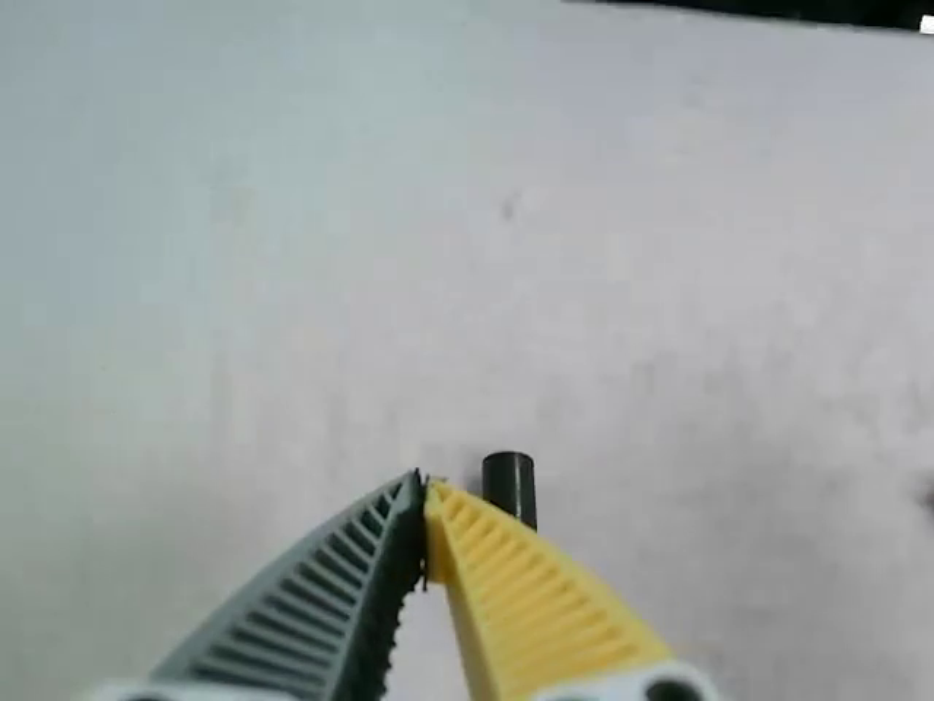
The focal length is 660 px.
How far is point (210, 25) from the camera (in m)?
0.419
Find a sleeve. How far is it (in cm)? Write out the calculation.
Location: (510, 487)
Edge pixels: (482, 491), (534, 491)
Size in the image = 534 − 482 = 52 px
Physical size ≈ 1.8 cm
Depth = focal length × physical size / size in the image = 660 × 1.8 / 52 = 22.8 cm
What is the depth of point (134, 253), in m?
0.304
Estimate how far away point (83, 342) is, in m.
0.275
